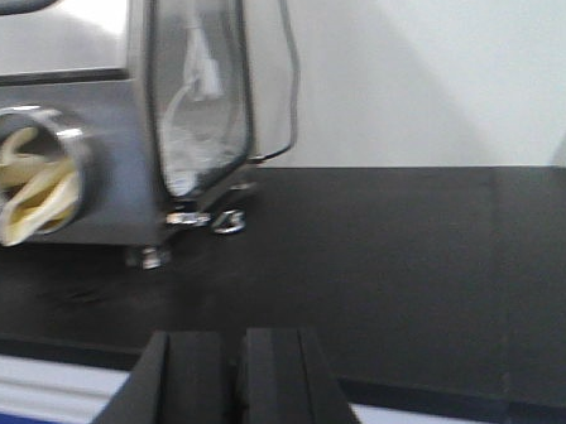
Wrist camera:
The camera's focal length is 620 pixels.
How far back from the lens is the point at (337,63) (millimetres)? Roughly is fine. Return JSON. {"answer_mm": 1136}
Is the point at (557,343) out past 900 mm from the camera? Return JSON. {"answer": false}
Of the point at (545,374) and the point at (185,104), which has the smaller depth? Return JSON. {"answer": "point at (545,374)"}
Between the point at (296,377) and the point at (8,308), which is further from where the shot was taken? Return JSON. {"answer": "point at (8,308)"}
